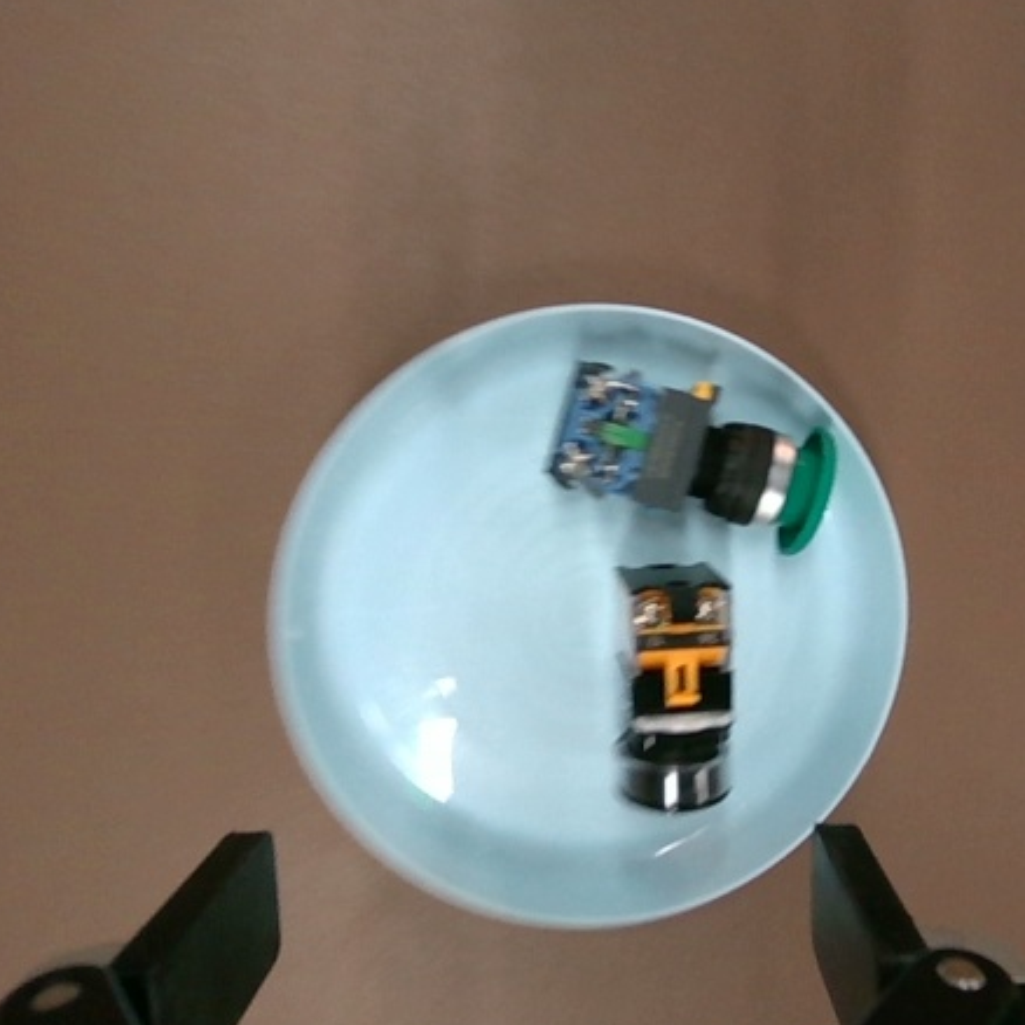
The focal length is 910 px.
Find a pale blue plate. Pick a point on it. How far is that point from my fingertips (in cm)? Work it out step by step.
Where the fingertips would meet: pixel (549, 847), depth ≈ 16.4 cm
Pale blue plate: pixel (389, 705), depth ≈ 27.7 cm
Ahead = object depth - fingertip depth = 27.7 - 16.4 = 11.3 cm
Right of the fingertips ≈ -5.6 cm
Down from the fingertips ≈ -0.1 cm
Straight-line distance = √(ahead² + right² + down²) = √(11.3² + (-5.6)² + (-0.1)²) = 12.6 cm
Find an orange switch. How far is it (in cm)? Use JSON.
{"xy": [677, 719], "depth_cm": 25.4}
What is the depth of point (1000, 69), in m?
0.28
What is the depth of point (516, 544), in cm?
27.6
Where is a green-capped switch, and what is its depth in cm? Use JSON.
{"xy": [696, 457], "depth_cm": 25.2}
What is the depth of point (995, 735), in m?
0.30
